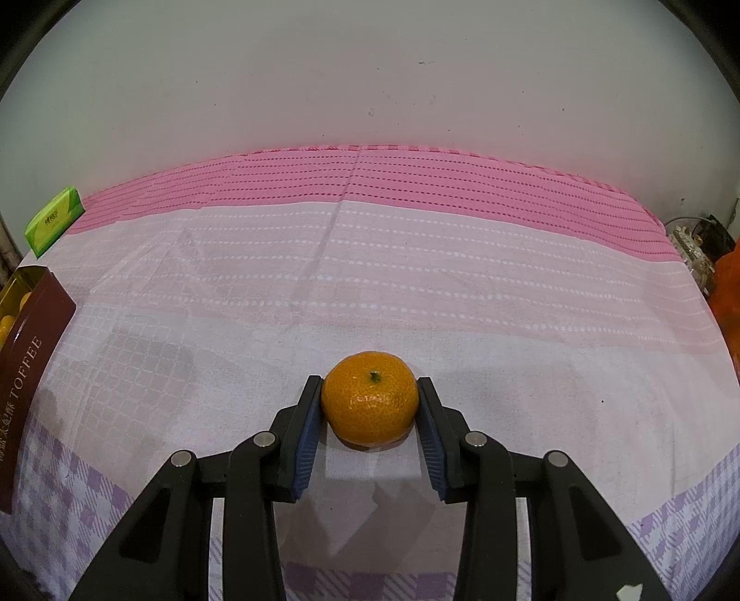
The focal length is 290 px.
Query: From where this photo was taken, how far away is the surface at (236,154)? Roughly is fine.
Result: ~33 centimetres
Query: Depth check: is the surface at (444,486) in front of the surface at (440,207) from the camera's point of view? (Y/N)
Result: Y
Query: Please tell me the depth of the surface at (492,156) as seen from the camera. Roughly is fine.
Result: ~31 centimetres
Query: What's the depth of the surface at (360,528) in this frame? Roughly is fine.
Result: ~9 centimetres
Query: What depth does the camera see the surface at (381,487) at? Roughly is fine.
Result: ~10 centimetres
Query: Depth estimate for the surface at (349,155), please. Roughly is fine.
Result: ~30 centimetres
